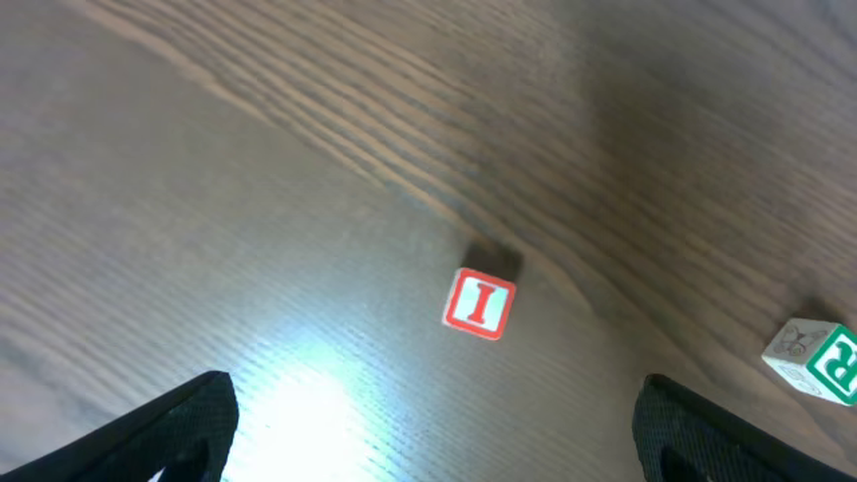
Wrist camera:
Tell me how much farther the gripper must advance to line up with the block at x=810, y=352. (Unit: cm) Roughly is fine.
Looks like 10 cm.

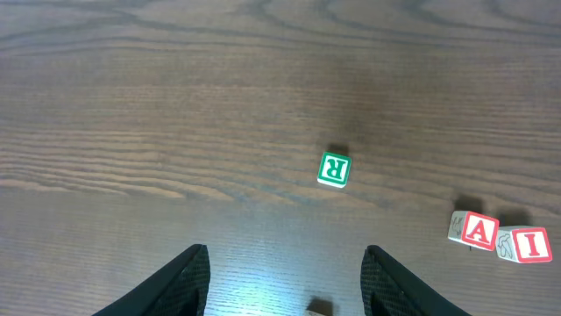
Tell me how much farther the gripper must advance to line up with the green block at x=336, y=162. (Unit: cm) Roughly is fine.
Looks like 19 cm.

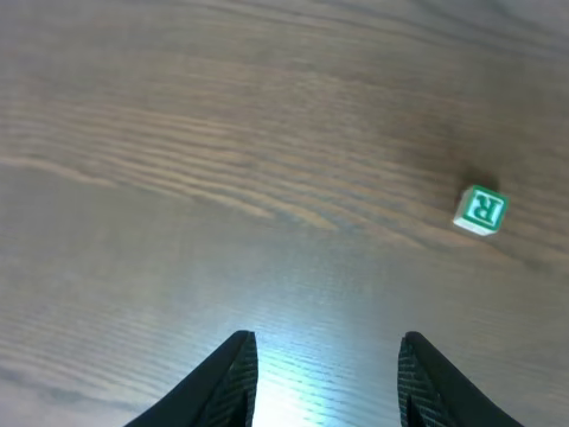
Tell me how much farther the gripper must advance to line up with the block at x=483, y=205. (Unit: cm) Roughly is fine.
Looks like 21 cm.

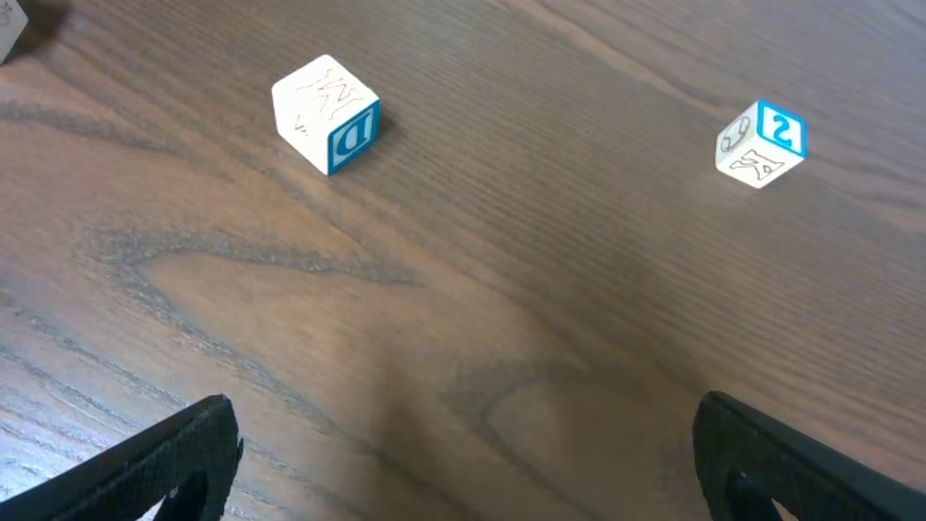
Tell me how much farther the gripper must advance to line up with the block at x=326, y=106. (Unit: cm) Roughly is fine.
Looks like 11 cm.

